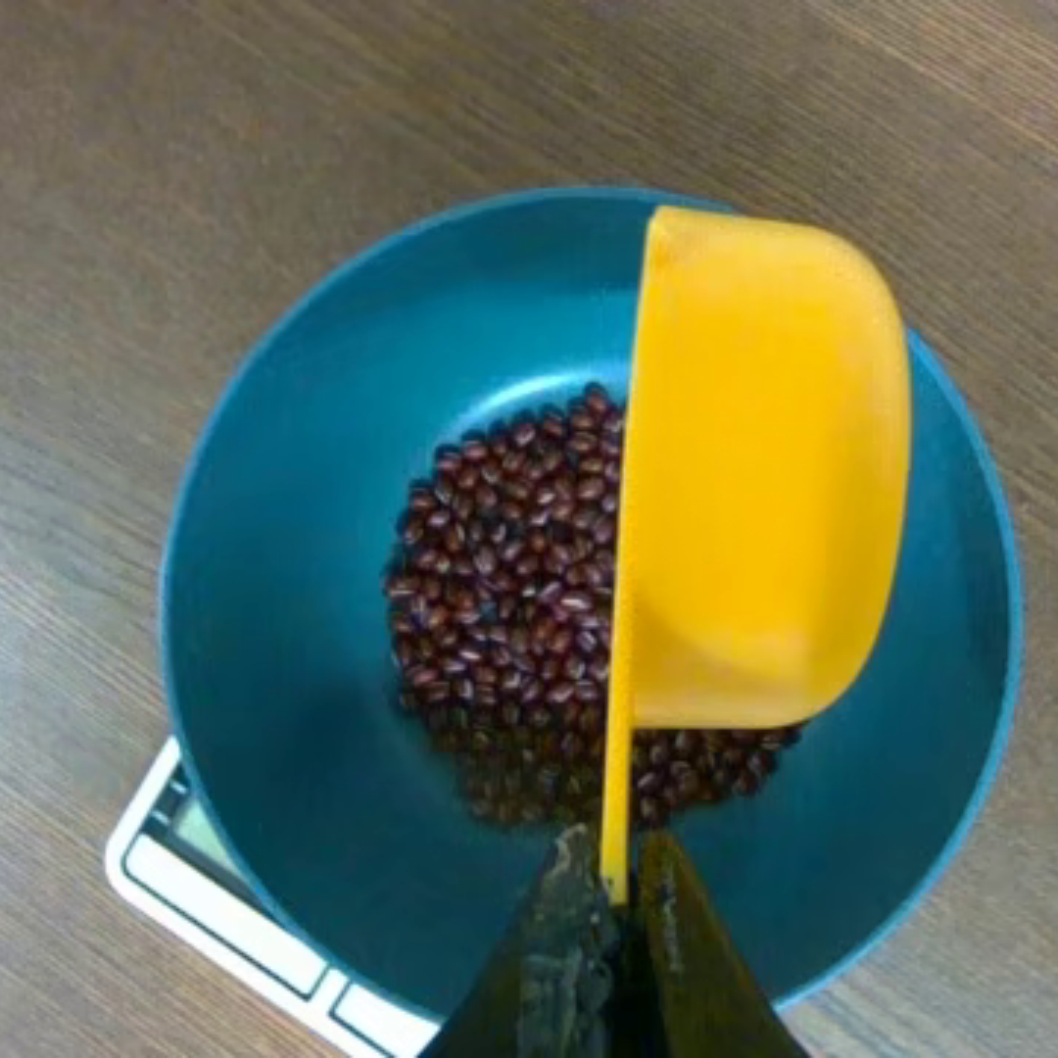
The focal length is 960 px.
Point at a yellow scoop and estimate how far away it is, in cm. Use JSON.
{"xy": [771, 398], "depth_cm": 10.3}
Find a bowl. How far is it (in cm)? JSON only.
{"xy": [465, 324], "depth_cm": 22.5}
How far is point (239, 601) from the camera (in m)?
0.208
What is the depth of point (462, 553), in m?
0.248
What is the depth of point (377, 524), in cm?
24.7
